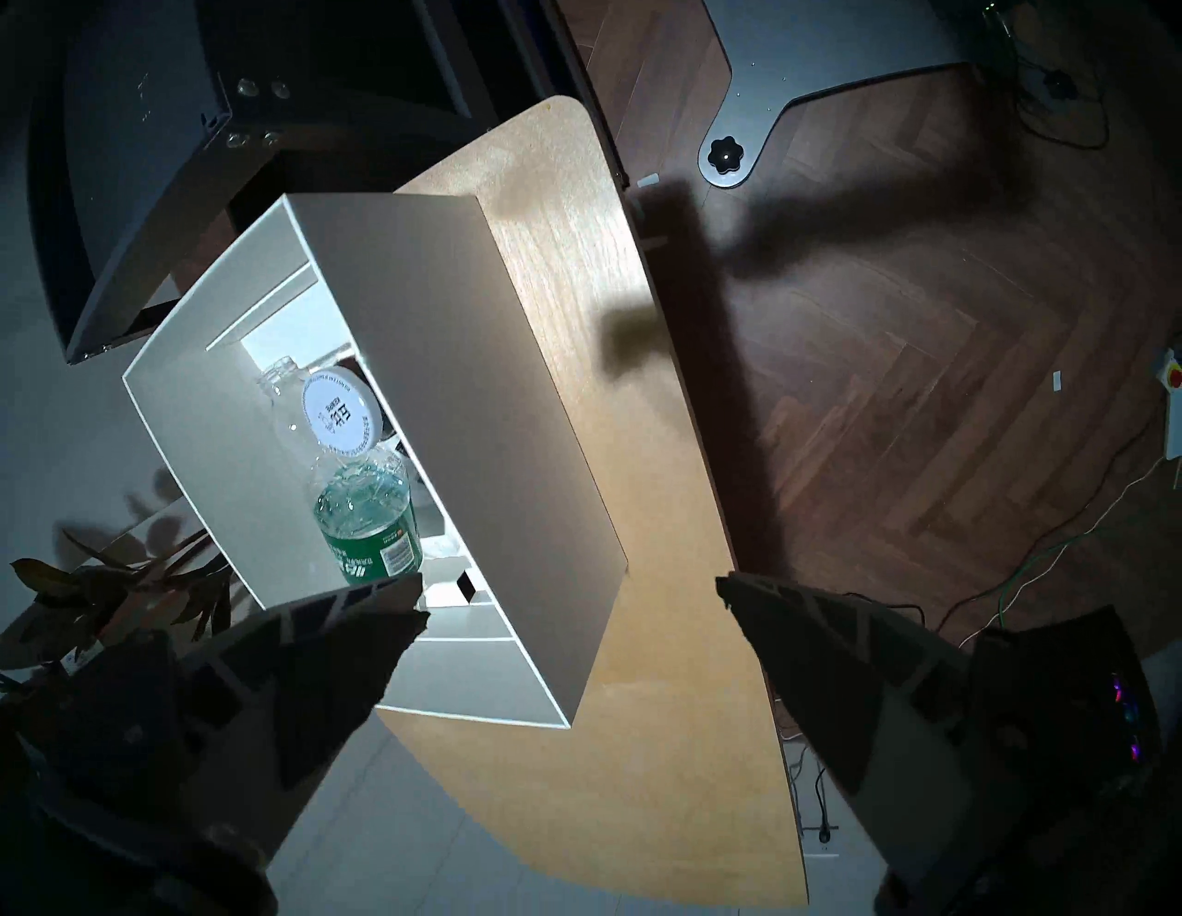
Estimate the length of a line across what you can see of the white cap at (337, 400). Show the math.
Actual size ≈ 5.3 cm
Opposite edges: (322, 369), (363, 452)
Size in the image = √((363 − 322)² + (452 − 369)²) = 93 px
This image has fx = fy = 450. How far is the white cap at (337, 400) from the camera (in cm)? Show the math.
Distance = focal length × actual size / size in the image = 450 × 5.3 / 93 = 25.6 cm
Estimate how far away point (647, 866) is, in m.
0.657
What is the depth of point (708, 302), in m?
0.935
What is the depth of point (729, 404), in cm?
101.4
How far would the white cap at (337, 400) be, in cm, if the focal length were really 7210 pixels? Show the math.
Distance = focal length × actual size / size in the image = 7210 × 5.3 / 93 = 410.9 cm
